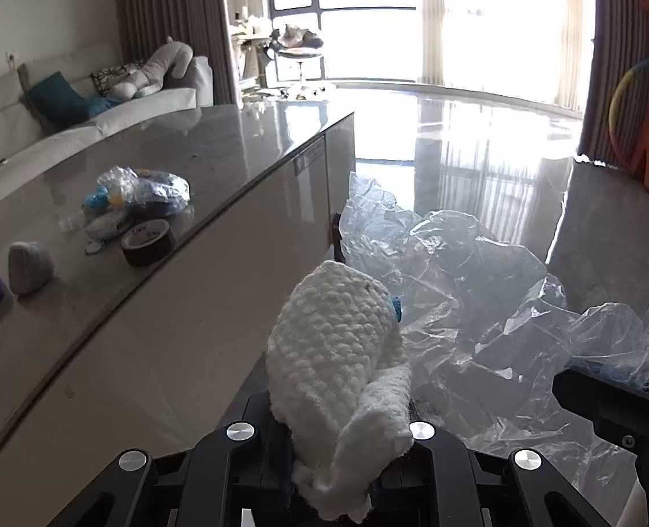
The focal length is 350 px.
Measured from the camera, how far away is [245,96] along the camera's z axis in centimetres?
328.5

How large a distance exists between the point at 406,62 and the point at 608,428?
4.16 m

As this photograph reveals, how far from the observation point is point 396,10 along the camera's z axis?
3092 mm

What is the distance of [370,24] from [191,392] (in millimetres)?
4131

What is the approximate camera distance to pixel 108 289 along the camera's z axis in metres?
0.23

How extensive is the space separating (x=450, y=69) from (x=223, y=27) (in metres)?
2.48

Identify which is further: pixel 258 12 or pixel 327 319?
pixel 258 12

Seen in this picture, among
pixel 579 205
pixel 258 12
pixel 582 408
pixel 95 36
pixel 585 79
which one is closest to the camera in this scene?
pixel 582 408

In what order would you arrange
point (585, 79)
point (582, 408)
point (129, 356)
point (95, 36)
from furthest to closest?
point (585, 79) > point (95, 36) > point (129, 356) > point (582, 408)

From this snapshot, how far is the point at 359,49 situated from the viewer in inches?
138.10

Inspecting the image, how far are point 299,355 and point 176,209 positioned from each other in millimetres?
290

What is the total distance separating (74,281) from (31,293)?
0.05 meters

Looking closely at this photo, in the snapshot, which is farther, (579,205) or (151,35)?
(151,35)

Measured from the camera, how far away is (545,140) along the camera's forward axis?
204.4 centimetres

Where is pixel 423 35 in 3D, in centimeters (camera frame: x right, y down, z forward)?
(104.6, -245.5, 312.0)

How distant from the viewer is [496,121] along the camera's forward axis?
2455 mm

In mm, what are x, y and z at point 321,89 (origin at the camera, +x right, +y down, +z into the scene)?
(-32, -1900, 3524)

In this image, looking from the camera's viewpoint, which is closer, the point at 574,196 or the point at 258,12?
the point at 574,196

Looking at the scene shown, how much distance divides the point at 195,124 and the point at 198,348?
0.55 m

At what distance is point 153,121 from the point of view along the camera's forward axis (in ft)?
2.75

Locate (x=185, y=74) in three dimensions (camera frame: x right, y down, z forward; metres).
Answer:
(-0.867, -1.190, 1.867)

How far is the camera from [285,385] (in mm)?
77

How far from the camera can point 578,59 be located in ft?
8.36
